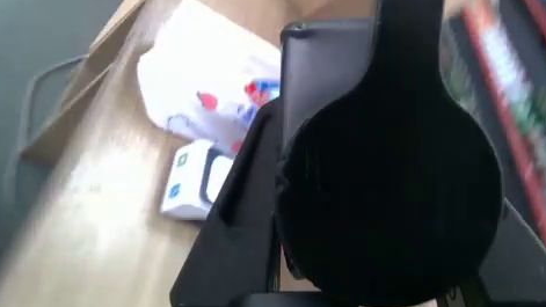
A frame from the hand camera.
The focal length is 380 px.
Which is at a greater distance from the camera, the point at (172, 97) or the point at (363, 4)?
the point at (363, 4)

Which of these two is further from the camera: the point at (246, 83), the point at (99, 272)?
the point at (246, 83)

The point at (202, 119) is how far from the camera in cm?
51.8 cm

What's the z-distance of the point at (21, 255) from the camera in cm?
37.0 cm

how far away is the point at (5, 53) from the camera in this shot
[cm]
114.1 cm

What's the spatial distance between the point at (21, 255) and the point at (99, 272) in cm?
7.1 cm

